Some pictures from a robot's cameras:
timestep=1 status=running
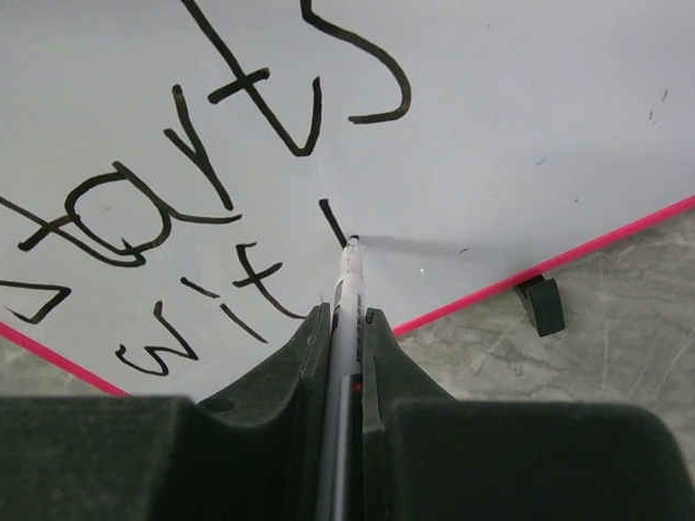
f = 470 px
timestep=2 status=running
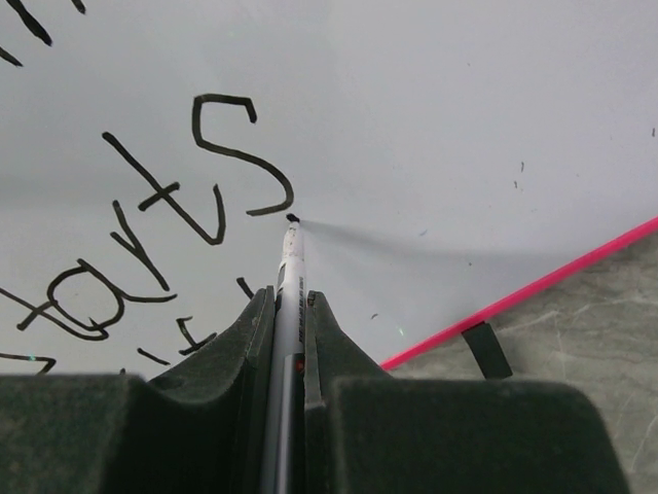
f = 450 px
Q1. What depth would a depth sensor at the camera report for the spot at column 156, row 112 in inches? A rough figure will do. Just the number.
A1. 7

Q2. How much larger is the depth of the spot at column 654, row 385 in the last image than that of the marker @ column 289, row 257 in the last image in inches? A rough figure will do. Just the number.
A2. 2

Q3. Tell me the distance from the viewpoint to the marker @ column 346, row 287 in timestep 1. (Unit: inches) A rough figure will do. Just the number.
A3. 6

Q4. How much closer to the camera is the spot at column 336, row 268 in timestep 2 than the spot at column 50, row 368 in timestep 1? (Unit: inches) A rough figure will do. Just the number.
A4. 5

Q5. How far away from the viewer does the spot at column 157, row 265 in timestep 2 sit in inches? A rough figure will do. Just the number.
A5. 8

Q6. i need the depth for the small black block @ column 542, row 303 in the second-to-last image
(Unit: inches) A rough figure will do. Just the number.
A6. 8

